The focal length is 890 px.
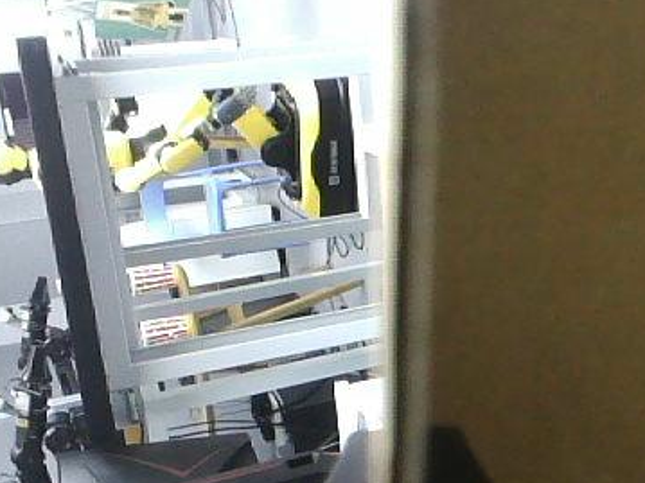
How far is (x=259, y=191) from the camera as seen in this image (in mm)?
5078

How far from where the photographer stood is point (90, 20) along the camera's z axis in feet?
12.392

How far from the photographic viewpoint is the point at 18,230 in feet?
20.433

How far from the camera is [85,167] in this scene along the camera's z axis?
72.43 inches

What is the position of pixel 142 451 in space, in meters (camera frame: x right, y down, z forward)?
(-0.380, 0.450, 1.932)

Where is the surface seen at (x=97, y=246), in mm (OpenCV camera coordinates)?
(-460, 12, 1888)

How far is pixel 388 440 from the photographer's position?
0.110 m

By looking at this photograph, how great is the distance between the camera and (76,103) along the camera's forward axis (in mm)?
1810

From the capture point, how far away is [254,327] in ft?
6.942

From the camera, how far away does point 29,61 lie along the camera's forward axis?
67.27 inches

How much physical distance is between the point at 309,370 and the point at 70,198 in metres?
0.698

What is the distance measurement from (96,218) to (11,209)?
15.091 feet

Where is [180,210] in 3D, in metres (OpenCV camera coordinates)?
(-0.794, -0.171, 5.112)

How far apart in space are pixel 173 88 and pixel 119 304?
46.9 centimetres

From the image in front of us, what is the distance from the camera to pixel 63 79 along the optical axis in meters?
1.794
